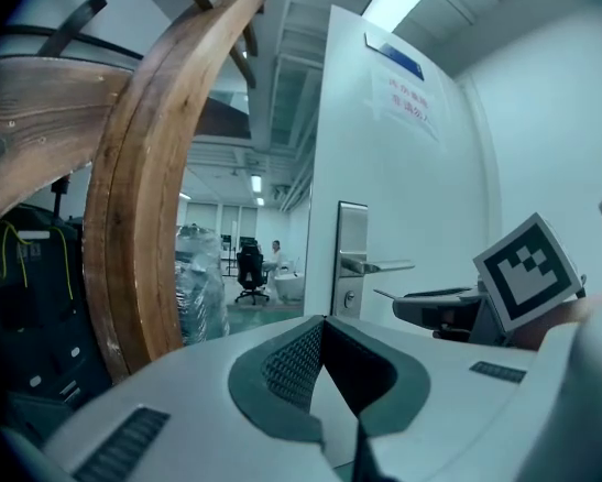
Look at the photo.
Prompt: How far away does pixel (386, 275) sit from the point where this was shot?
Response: From where the picture was taken, pixel (386, 275) is about 35.0 centimetres away.

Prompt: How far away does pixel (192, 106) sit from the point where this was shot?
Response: From where the picture was taken, pixel (192, 106) is about 28.2 centimetres away.

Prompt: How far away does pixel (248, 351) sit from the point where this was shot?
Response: From where the picture was taken, pixel (248, 351) is about 6.7 centimetres away.

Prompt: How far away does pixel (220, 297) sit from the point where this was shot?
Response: From where the picture was taken, pixel (220, 297) is about 97.6 centimetres away.

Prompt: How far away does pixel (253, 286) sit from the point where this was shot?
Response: From where the picture was taken, pixel (253, 286) is about 288.7 centimetres away.

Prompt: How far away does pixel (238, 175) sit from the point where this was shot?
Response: From where the picture was taken, pixel (238, 175) is about 313.6 centimetres away.

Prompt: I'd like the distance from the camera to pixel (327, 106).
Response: Pixel (327, 106) lies at roughly 30.1 centimetres from the camera.

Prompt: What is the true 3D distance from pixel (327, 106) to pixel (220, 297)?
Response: Pixel (220, 297) lies at a distance from pixel (327, 106) of about 109.0 centimetres.

